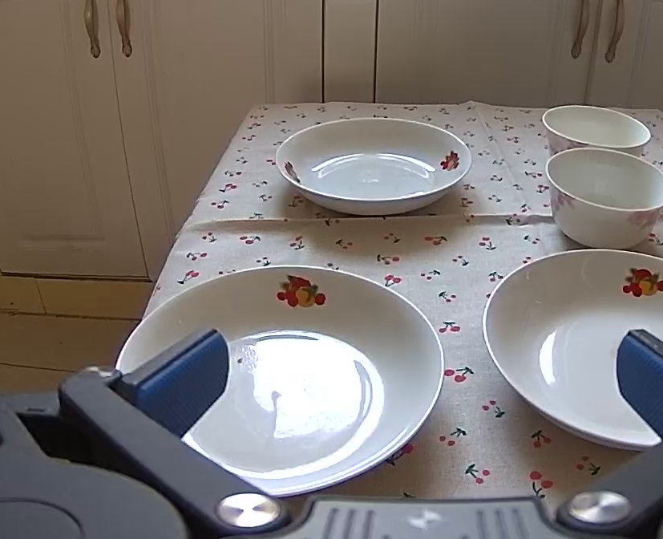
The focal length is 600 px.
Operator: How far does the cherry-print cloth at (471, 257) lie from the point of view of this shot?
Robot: Approximately 45.2 cm
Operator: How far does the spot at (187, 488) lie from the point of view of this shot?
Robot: Approximately 6.7 cm
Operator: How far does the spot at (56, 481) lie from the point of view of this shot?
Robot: Approximately 6.5 cm
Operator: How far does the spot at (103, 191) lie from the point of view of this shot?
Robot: Approximately 108.4 cm
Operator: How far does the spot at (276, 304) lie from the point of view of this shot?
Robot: Approximately 39.1 cm
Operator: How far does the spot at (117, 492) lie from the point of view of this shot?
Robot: Approximately 6.4 cm
